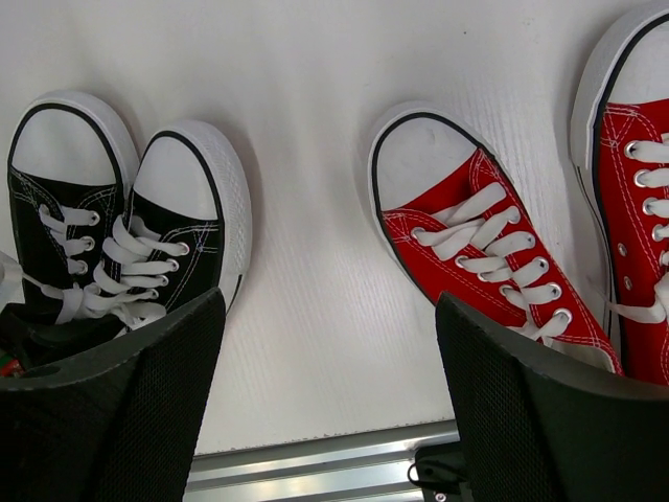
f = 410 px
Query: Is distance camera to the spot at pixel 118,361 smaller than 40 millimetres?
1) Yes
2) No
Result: 2
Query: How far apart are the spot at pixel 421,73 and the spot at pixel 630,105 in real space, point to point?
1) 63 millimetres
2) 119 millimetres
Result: 2
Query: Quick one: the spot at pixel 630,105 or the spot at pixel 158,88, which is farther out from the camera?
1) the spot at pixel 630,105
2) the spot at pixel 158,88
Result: 2
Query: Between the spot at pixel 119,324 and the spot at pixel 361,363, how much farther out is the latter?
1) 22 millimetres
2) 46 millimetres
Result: 2
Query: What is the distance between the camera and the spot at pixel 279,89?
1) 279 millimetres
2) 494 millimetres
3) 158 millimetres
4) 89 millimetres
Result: 1
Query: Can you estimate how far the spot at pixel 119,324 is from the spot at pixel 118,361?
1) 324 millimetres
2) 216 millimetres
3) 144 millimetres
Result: 2
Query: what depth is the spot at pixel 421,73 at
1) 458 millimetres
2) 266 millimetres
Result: 2
